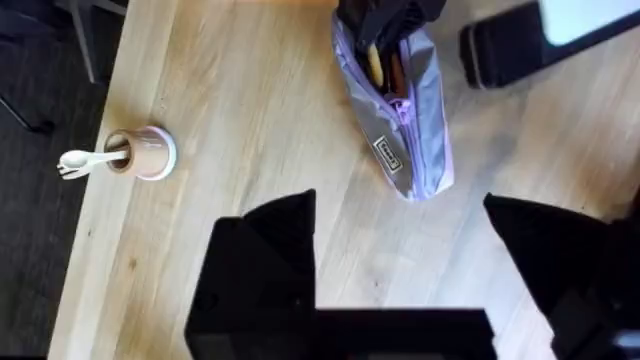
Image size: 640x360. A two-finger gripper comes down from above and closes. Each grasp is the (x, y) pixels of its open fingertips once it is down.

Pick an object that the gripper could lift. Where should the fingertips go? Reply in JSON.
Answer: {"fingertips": [[119, 121], [121, 185]]}

